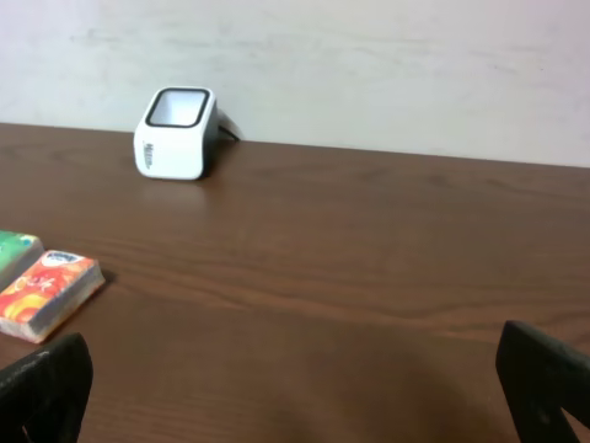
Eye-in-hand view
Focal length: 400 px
Distance of the scanner at <178, 133> from camera < 9 in?
No.
Judge whether the spot at pixel <80, 17> lies more than 40 in away from the camera.
No.
How far is the scanner at <178, 133> located from the spot at pixel <188, 100>, in inches? Tell me briefly.
Just about 2.7 in.
Note to self: check how much farther the spot at pixel <284, 167> is from the camera than the spot at pixel <287, 211>. I need it in inches. Tell me briefly.
Depth difference is 3.6 in.
Camera-to-spot at pixel <128, 89> range, in inches? Tell me briefly.
Roughly 23.6 in from the viewpoint.
Tell which is farther away: the spot at pixel <361, 256> or the spot at pixel <558, 177>. Tell me briefly.
The spot at pixel <558, 177> is more distant.
what depth is the spot at pixel <188, 100> at
I need it in inches. Tell me briefly.
Depth: 20.3 in.
